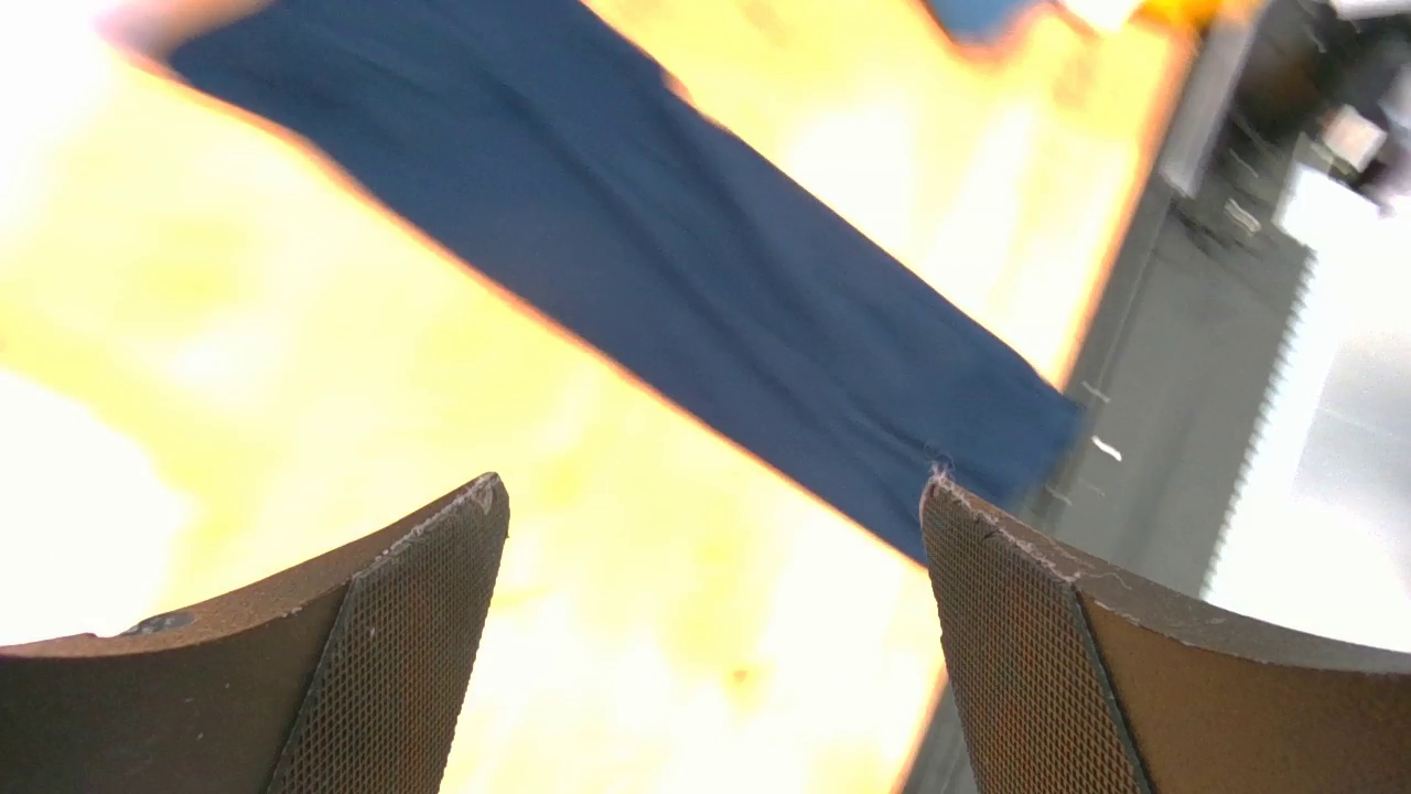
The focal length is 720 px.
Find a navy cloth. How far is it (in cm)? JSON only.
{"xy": [507, 122], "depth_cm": 49.1}
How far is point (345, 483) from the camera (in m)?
0.456
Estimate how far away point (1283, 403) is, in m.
0.473
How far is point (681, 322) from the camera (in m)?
0.475
